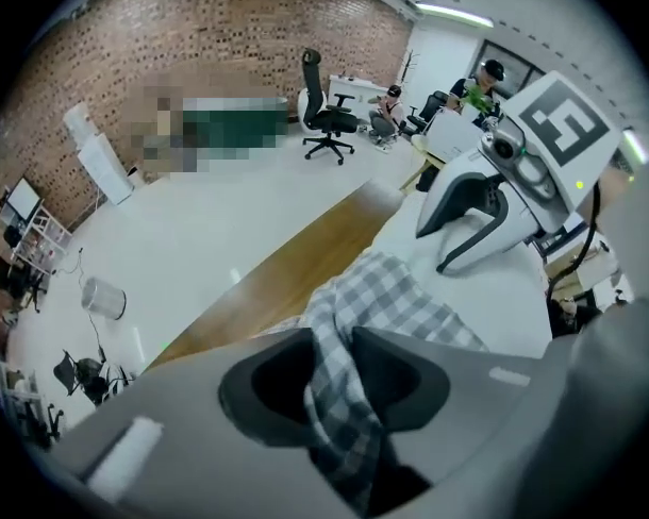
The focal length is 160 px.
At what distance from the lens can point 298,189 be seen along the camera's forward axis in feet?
4.578

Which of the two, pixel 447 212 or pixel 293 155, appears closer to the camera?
pixel 447 212

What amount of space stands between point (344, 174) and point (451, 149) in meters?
1.150

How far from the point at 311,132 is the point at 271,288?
252.1 cm

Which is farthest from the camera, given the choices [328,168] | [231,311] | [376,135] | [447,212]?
[376,135]

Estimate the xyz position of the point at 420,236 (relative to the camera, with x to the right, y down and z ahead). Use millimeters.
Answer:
(112, -26, 169)

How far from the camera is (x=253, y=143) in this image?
1632 millimetres

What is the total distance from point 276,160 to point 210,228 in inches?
41.41

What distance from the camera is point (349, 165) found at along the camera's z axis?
1.713 meters

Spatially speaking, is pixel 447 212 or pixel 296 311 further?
pixel 296 311

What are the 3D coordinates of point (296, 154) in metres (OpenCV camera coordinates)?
(-0.341, -1.238, 1.676)

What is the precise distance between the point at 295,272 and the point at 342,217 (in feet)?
0.550

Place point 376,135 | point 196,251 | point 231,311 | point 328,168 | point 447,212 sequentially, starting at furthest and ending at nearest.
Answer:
1. point 376,135
2. point 328,168
3. point 196,251
4. point 231,311
5. point 447,212

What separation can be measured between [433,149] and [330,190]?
0.950 meters

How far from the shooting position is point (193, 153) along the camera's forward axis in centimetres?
131.3

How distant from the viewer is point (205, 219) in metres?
1.128

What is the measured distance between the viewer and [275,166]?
4.990ft

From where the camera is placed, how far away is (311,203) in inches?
52.43

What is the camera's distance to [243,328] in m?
0.233

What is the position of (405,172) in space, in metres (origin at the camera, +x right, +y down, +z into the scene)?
(1.100, -1.170, 1.858)

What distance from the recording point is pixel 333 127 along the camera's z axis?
1.357 m

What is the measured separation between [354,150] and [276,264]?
7.294 feet

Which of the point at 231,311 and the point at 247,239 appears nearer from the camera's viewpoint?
the point at 231,311
